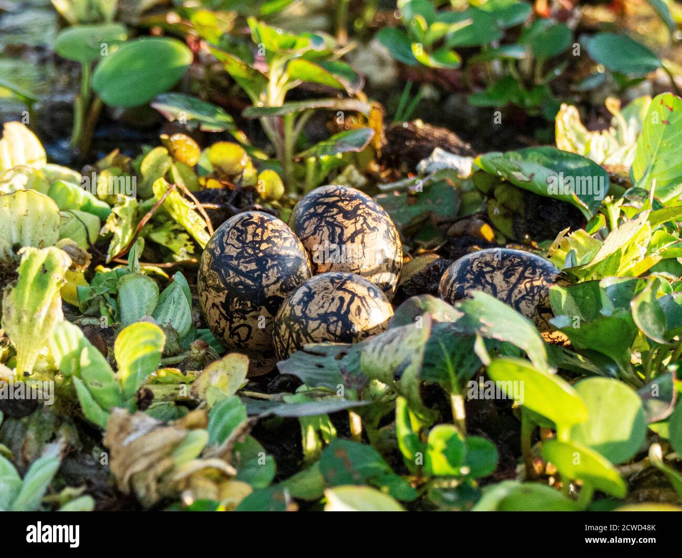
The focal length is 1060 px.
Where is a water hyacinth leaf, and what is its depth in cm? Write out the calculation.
Location: (552, 175)
Endpoints: (477, 158), (607, 190)
Size in the image = sqrt((607 - 477)^2 + (190 - 158)^2) = 134 px
Actual size: about 3.2 cm
Distance from the camera = focal length * actual size / size in the image = 1060 * 3.2 / 134 = 25.3 cm
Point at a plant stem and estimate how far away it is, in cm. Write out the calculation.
Location: (527, 444)
Endpoints: (522, 408), (530, 478)
Size in the image = sqrt((530 - 522)^2 + (478 - 408)^2) = 70 px
Actual size: about 1.3 cm
Distance from the camera = focal length * actual size / size in the image = 1060 * 1.3 / 70 = 19.7 cm
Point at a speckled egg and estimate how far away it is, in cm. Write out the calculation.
Location: (249, 278)
Endpoints: (229, 348), (267, 214)
Size in the image = sqrt((267 - 229)^2 + (348 - 214)^2) = 139 px
Actual size: about 2.8 cm
Distance from the camera = focal length * actual size / size in the image = 1060 * 2.8 / 139 = 21.4 cm
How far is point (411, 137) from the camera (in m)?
0.296
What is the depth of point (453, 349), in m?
0.188
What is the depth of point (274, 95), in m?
0.289
